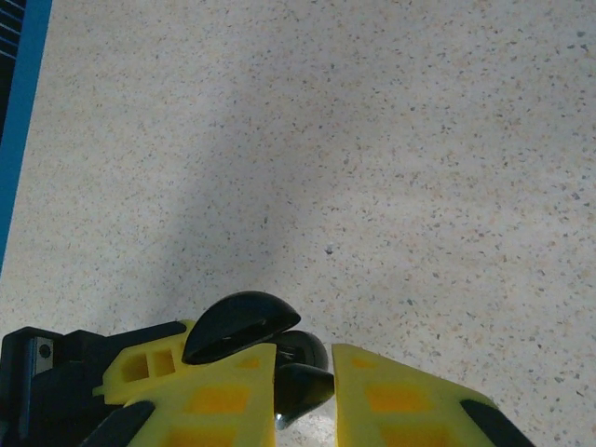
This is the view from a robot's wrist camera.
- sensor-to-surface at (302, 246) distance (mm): 302
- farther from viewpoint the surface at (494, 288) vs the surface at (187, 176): surface at (187, 176)
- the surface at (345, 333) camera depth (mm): 280
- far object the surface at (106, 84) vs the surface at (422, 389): surface at (106, 84)
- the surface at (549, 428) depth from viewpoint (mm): 220
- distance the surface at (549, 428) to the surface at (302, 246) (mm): 202
